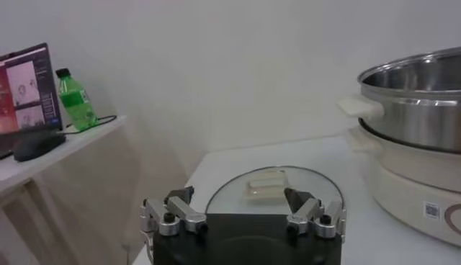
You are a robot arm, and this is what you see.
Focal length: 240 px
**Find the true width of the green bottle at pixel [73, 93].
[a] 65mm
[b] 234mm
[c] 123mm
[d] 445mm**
a

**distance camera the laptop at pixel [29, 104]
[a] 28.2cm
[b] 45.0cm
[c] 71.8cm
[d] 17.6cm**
c

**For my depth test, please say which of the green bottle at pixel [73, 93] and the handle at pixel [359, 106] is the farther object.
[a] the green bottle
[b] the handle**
a

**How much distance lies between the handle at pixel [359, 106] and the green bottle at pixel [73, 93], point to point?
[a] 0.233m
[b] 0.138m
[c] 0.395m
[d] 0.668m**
d

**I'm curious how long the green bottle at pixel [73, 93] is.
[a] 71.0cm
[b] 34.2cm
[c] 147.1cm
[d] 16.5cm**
d

